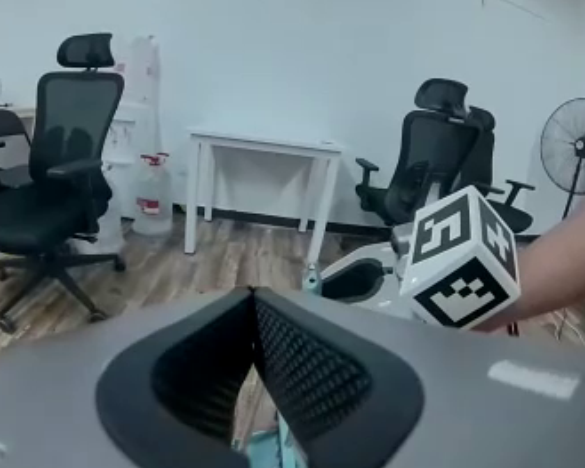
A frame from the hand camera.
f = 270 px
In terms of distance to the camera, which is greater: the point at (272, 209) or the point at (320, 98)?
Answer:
the point at (272, 209)
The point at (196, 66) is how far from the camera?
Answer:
5.0 ft
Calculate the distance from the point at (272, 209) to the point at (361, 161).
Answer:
2.5 ft
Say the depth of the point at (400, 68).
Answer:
5.4 ft
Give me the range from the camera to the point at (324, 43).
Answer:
5.0 ft
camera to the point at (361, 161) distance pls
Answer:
5.5 ft
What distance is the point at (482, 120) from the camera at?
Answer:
5.8 ft
